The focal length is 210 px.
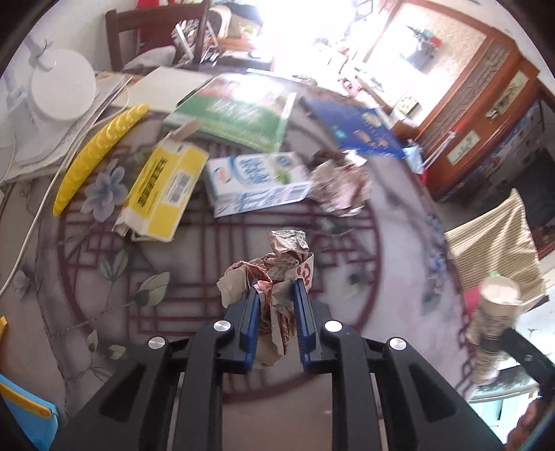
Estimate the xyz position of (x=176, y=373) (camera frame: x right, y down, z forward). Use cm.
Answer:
(-3.8, 5.3, 6.1)

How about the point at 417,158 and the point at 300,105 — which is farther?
the point at 417,158

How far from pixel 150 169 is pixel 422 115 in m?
2.959

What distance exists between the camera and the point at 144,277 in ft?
0.559

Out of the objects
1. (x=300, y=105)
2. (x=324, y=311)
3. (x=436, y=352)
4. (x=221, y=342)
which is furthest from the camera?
(x=300, y=105)

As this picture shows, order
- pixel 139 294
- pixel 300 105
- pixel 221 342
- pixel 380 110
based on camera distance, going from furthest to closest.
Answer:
pixel 380 110 > pixel 300 105 > pixel 139 294 > pixel 221 342

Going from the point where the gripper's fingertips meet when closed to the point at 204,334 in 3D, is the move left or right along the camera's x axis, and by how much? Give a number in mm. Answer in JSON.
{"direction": "left", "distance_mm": 27}

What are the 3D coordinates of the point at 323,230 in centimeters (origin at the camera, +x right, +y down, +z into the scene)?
(5.7, -0.5, 25.9)

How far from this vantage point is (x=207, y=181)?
0.213 meters

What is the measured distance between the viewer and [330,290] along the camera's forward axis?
0.223 metres

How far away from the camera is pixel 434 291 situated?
0.904ft

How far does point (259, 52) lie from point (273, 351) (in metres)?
2.149

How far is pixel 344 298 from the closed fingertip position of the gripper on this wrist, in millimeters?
126

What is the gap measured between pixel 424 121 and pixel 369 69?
1.609 metres

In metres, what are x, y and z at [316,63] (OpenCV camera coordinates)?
(0.761, -3.367, 3.164)

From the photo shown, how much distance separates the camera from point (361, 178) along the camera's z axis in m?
0.241

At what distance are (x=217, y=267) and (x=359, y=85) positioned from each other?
3.407 meters

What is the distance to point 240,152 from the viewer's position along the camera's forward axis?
280 mm

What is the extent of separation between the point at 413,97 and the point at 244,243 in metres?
3.091

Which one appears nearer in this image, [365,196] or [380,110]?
[365,196]

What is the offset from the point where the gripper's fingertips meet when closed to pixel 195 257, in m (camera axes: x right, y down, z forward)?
(-0.079, -0.012, 0.066)

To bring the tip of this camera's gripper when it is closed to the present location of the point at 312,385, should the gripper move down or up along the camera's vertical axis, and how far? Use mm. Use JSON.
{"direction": "down", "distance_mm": 113}

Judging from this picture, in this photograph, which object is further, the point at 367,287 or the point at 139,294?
the point at 367,287

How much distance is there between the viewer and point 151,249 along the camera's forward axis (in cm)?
18.4

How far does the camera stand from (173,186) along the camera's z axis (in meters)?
0.193

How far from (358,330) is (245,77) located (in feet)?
1.709

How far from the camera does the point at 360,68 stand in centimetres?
253.3
